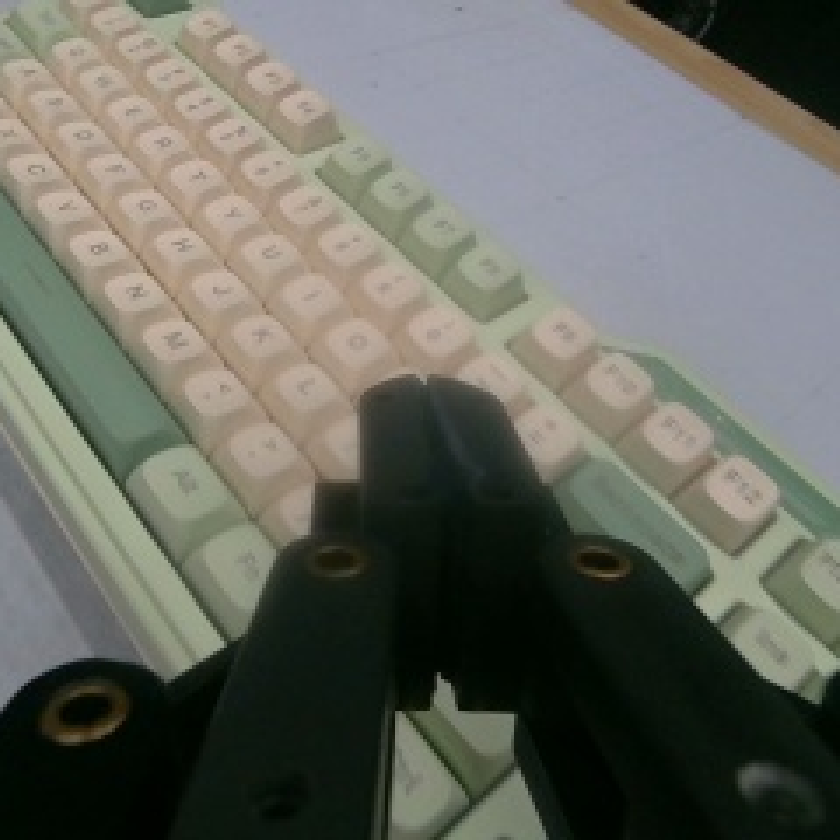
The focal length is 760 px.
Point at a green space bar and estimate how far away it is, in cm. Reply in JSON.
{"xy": [124, 421], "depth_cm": 16.7}
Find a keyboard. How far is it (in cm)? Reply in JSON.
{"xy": [187, 257], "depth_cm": 20.1}
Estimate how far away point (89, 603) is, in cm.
17.0
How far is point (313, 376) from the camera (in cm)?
18.3
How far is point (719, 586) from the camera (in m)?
0.17
